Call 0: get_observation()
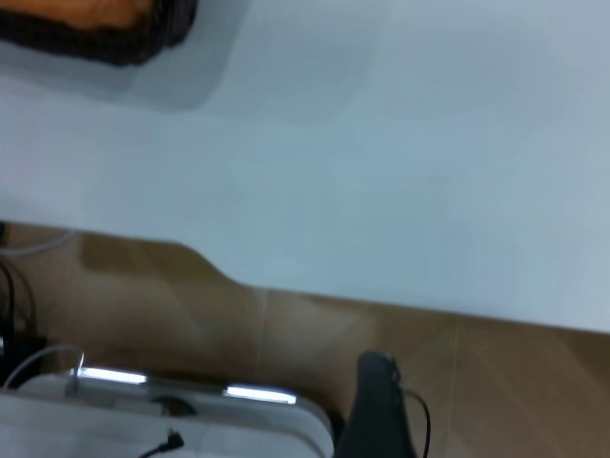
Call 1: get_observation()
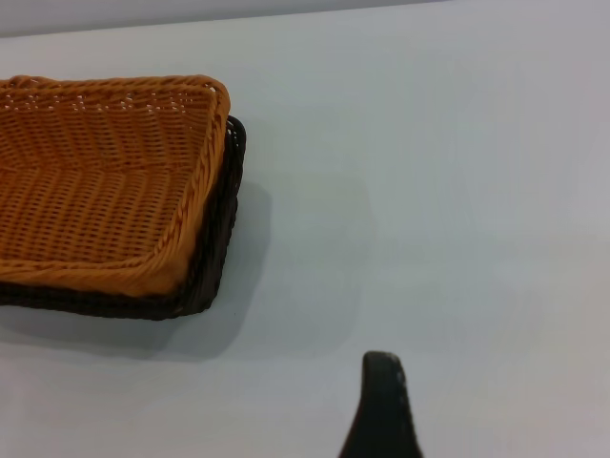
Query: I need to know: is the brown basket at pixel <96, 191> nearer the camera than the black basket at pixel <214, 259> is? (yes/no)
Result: no
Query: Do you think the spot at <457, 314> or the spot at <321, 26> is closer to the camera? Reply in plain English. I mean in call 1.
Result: The nearer one is the spot at <457, 314>.
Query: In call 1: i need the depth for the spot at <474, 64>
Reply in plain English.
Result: Somewhere near 24.6 inches.
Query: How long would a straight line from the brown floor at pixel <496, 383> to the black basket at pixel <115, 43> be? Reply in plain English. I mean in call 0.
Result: I get 35.3 inches.
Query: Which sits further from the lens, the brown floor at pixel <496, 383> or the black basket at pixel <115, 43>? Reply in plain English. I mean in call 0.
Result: The brown floor is further.
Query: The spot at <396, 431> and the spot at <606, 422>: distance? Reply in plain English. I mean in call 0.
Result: Close to 43.0 inches.
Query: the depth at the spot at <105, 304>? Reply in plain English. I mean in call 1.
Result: Around 17.6 inches.
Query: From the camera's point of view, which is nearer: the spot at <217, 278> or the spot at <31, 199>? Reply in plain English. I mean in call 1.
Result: Should be the spot at <217, 278>.
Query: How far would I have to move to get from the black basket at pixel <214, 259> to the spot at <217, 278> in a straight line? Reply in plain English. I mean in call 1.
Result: It's about 1.2 inches.
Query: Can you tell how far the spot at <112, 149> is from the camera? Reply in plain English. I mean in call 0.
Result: Roughly 16.8 inches from the viewpoint.
